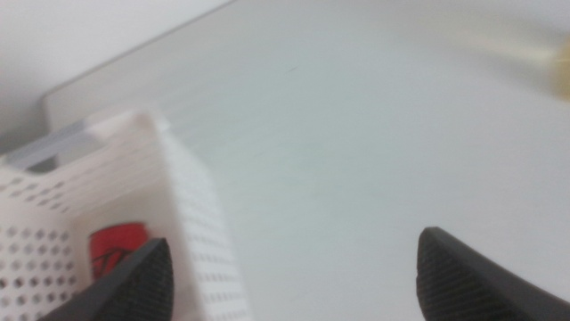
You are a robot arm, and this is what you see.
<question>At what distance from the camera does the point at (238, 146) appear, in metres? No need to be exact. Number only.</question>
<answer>0.45</answer>
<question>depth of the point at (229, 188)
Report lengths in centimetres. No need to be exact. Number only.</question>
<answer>43</answer>
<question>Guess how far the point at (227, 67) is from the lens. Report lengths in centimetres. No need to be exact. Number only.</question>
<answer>48</answer>
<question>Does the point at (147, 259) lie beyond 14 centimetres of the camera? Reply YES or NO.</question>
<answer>NO</answer>
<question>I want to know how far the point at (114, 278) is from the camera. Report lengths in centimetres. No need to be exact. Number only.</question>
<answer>9</answer>
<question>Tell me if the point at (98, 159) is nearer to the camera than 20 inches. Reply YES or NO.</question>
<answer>YES</answer>
